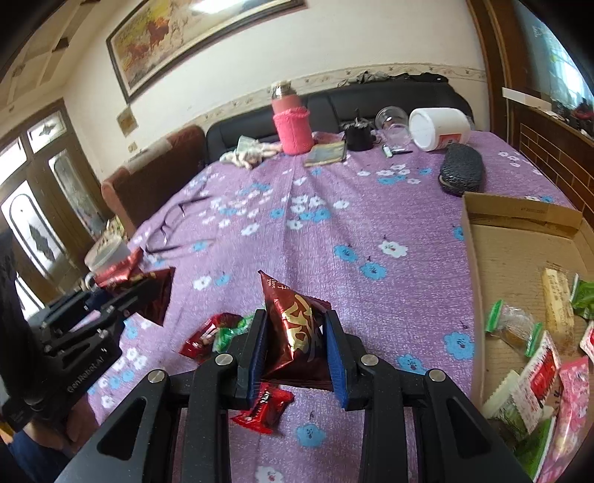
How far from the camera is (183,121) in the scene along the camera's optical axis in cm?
162.4

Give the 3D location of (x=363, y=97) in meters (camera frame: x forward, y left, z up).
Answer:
(1.094, -0.425, 0.970)

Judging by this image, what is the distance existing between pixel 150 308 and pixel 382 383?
0.176 meters

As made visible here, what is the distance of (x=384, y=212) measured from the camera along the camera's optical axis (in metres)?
0.255

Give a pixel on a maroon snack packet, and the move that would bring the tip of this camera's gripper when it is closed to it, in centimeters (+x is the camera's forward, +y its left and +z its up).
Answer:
(297, 327), offset (-2.8, -0.1, 0.4)

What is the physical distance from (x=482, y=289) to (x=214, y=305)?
26.3cm

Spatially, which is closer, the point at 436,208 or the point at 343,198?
the point at 436,208

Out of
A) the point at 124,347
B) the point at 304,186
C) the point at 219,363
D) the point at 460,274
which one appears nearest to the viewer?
the point at 219,363

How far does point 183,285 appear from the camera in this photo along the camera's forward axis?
0.896 feet

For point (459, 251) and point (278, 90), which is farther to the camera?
point (278, 90)

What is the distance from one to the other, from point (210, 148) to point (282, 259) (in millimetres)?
1644

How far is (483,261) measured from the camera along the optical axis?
0.163 m

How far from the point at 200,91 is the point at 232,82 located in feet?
1.012

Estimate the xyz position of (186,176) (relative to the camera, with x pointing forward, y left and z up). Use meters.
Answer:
(1.502, 0.799, 0.598)

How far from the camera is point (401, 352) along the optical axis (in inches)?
5.52

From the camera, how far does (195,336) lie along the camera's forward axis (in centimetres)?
17.8

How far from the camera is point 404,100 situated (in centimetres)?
101.6

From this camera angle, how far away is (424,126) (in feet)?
1.044
